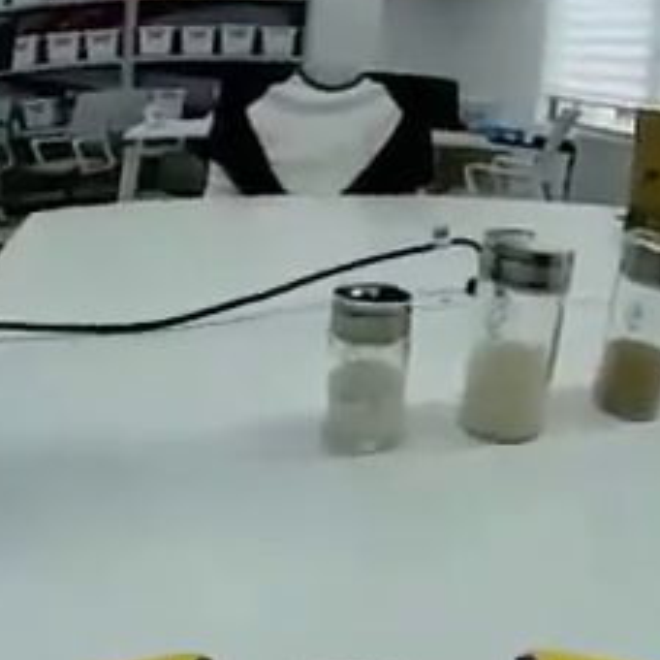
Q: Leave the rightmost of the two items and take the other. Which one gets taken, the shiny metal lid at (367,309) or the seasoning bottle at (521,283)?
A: the shiny metal lid
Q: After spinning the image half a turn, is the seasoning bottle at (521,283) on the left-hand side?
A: yes
